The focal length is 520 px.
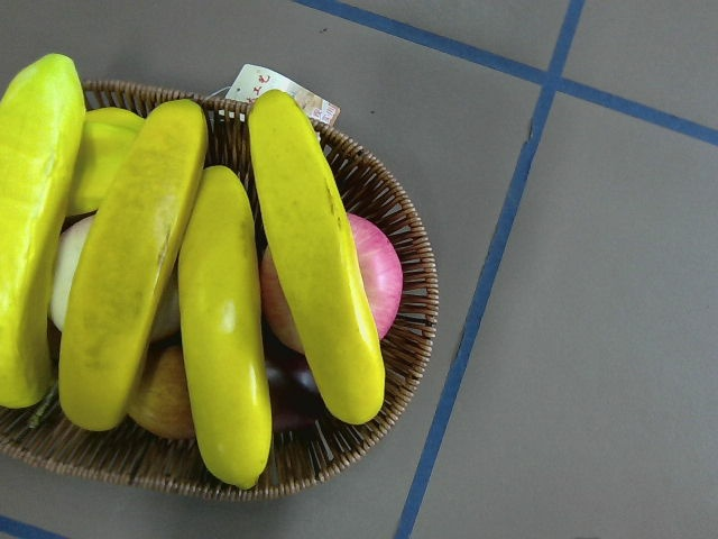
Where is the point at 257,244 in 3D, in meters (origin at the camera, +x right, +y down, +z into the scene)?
(-0.057, -0.013, 0.287)

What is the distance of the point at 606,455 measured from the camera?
346 mm

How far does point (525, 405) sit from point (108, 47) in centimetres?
36.8

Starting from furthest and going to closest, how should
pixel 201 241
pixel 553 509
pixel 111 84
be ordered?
1. pixel 553 509
2. pixel 111 84
3. pixel 201 241

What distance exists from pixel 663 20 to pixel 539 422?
0.942ft

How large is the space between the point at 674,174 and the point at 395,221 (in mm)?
199

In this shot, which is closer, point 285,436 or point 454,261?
point 285,436

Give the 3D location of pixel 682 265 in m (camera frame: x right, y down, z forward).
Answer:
(0.218, -0.002, 0.351)

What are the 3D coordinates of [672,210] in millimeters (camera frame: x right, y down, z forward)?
(212, -39, 351)

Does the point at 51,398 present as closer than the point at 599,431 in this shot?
Yes

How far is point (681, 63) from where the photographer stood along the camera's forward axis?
35.4 centimetres

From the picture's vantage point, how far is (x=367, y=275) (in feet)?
0.870

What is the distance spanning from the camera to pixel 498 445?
1.132ft

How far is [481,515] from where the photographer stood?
1.126 feet

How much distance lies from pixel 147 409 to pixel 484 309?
215mm

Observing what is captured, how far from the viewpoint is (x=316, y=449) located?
31.2cm

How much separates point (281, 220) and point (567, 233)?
20.8 cm

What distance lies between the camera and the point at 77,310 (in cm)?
23.2

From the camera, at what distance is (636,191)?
351 mm

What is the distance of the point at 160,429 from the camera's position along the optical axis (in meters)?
0.286

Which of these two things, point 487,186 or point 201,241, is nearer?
point 201,241

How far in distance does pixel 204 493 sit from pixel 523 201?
10.58 inches

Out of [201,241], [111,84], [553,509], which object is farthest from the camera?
[553,509]
